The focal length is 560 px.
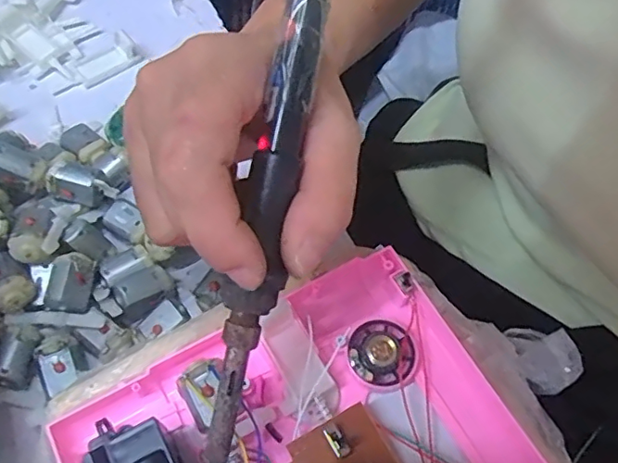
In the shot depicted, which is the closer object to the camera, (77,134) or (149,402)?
(149,402)

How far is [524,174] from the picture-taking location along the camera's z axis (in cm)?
25.6

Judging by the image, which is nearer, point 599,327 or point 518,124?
point 518,124

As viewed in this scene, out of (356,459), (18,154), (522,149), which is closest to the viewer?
(356,459)

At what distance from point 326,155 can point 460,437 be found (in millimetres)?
130

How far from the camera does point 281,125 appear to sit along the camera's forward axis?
0.614ft

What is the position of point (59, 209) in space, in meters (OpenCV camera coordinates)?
(-0.129, -0.011, 0.287)

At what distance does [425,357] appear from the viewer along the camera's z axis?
24.7 cm

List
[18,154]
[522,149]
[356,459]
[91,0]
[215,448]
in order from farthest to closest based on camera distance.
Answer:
[91,0], [18,154], [522,149], [356,459], [215,448]

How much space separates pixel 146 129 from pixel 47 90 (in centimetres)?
19.8

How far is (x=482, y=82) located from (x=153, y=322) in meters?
0.18

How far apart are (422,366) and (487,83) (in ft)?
0.41

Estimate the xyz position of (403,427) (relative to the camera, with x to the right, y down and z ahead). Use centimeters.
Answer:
(3.9, 8.1, 23.6)

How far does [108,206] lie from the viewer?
0.30 m

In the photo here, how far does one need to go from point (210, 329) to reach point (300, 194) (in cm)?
8.2

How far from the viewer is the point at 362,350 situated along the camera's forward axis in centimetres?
24.4

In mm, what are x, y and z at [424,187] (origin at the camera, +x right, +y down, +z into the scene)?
(78, -30, 382)

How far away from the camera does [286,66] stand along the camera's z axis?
18.6 cm

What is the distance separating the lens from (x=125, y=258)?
0.28m

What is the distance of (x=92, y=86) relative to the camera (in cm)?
35.1

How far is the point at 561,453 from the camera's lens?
0.24m

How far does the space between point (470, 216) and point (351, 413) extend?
172 millimetres

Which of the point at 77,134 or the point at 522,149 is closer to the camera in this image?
the point at 522,149
